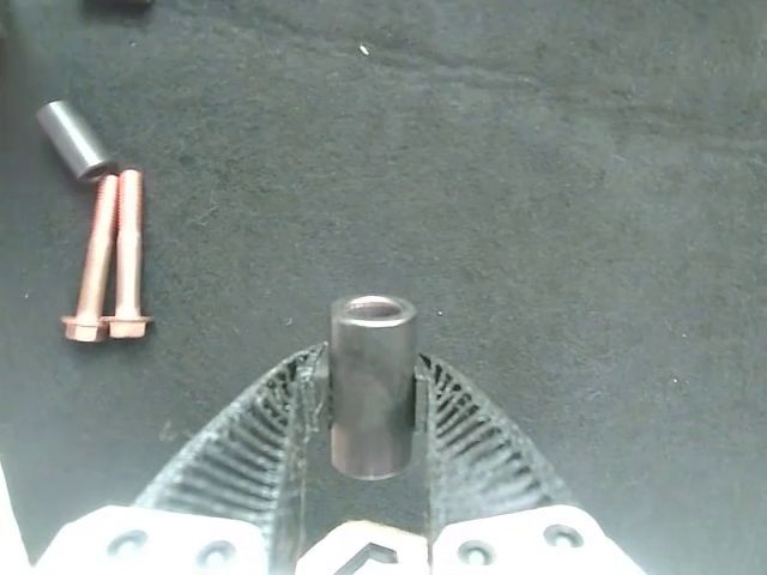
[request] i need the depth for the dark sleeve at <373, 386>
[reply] 12 centimetres.
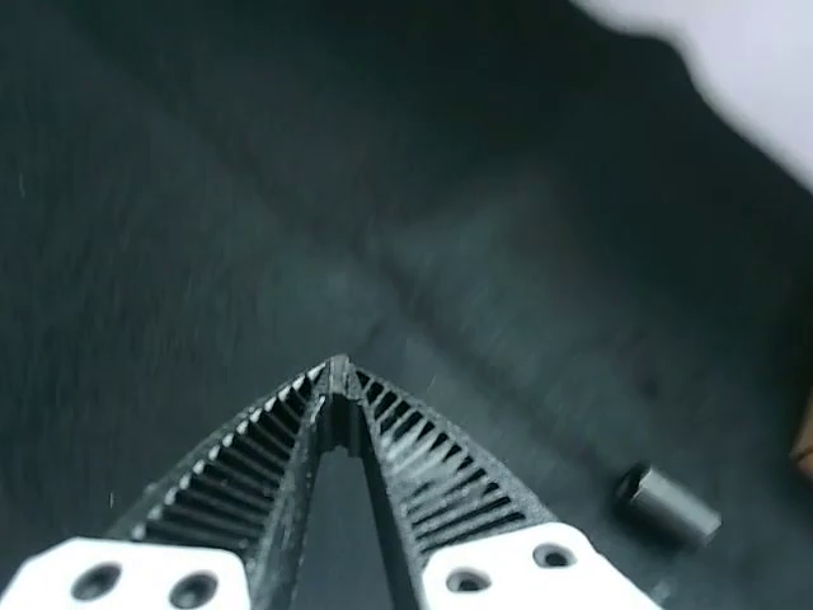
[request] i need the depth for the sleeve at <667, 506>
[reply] 22 centimetres.
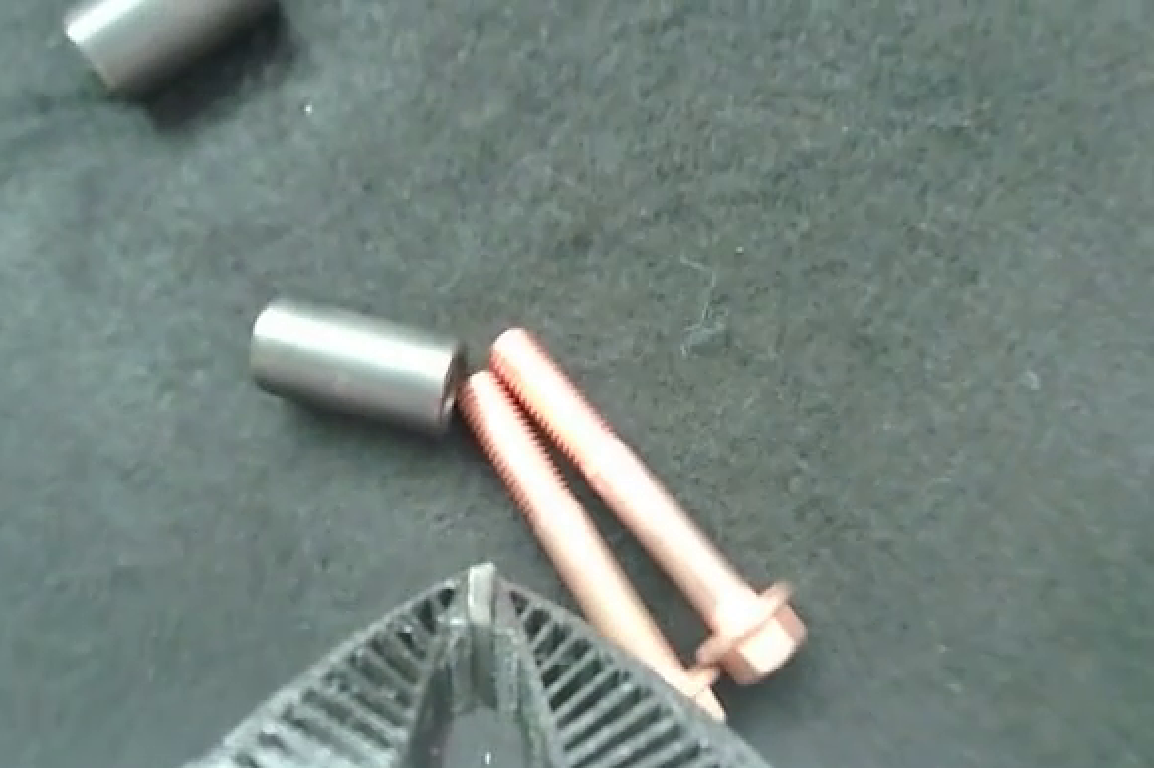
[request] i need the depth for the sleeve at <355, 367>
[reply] 16 centimetres.
